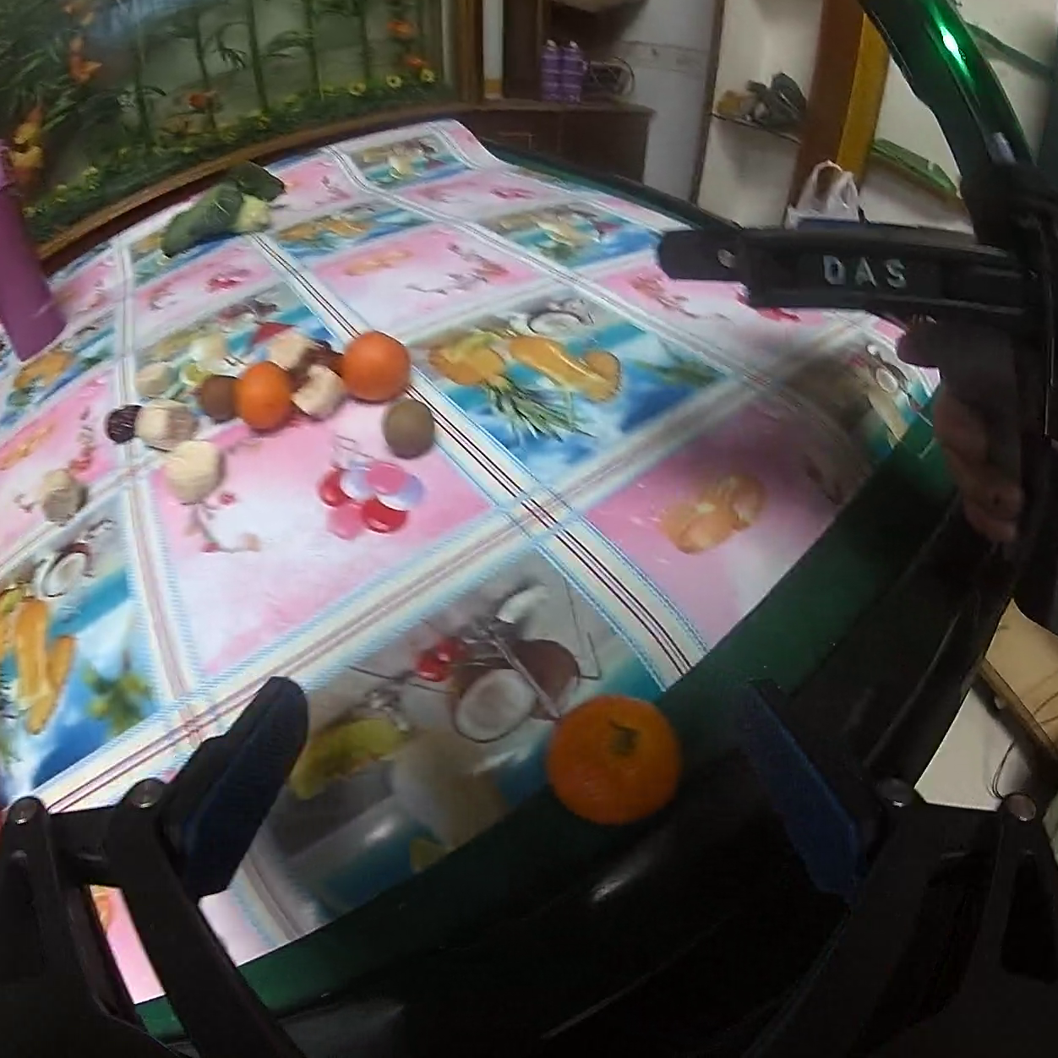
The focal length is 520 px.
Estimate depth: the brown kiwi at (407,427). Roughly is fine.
20 centimetres.

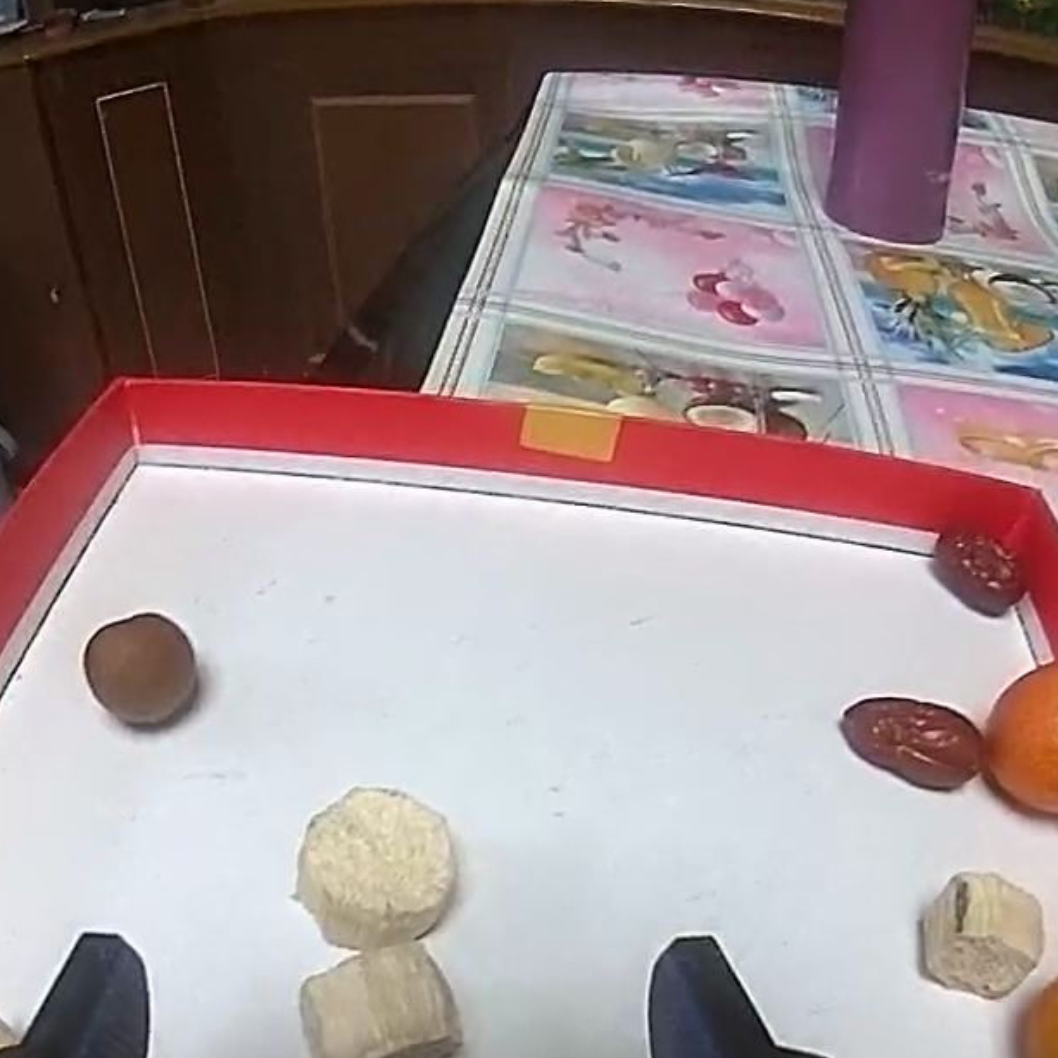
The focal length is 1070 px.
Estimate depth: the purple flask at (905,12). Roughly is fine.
37 centimetres.

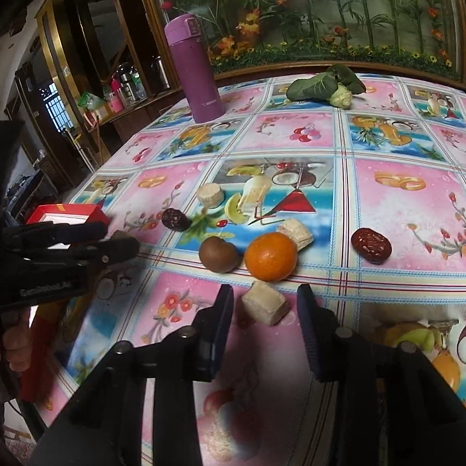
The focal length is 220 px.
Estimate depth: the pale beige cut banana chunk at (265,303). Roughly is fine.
11 centimetres.

